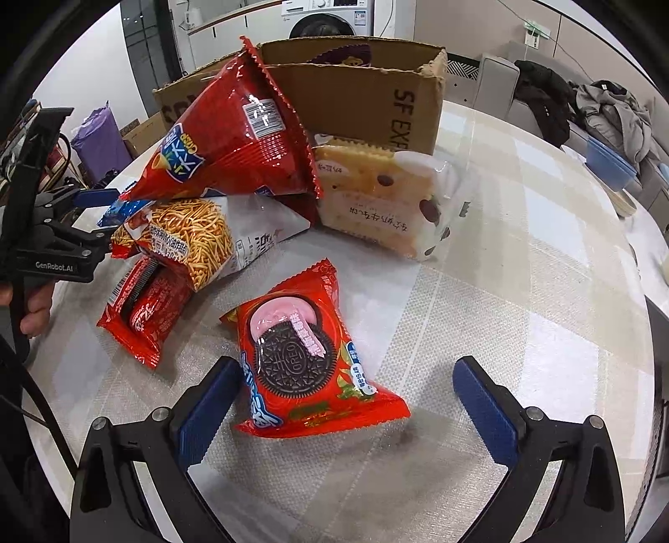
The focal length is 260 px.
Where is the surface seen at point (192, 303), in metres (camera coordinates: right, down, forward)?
(-0.091, 0.008, 0.133)

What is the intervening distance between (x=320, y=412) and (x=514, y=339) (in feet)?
0.365

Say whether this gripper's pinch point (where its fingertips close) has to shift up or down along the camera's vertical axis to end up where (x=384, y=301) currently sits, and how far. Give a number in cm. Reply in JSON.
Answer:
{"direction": "up", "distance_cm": 3.0}

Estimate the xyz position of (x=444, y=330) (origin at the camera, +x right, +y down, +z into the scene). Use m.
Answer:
(0.051, 0.021, 0.126)

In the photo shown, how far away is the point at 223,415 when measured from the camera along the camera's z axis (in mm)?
87

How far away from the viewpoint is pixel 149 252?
0.314 feet

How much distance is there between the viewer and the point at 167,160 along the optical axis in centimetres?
7.7

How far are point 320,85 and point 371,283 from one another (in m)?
0.105

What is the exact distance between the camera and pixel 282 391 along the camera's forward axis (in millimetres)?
90

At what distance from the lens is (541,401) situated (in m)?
0.101

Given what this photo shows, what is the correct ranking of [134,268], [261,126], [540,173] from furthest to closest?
[540,173]
[134,268]
[261,126]

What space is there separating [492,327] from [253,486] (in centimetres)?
14.7

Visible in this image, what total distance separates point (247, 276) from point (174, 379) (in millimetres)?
75

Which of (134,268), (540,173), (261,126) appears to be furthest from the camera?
(540,173)

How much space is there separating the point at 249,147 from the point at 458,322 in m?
0.131

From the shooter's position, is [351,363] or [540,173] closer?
[351,363]

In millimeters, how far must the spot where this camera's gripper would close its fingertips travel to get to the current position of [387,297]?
39

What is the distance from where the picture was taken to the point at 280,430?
88mm

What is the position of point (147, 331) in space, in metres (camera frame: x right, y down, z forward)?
(-0.102, 0.022, 0.102)

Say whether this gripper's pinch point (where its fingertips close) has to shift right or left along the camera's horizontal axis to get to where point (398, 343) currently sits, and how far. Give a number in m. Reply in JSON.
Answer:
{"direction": "right", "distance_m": 0.024}

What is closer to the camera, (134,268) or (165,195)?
(165,195)

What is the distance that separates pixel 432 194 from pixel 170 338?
0.514 feet

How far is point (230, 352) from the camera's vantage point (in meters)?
0.120

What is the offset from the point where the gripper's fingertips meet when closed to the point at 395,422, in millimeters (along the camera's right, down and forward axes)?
(21, 23, -26)

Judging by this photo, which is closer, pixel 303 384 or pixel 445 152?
pixel 303 384

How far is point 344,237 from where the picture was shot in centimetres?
15.6

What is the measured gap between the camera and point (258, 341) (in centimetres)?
9.9
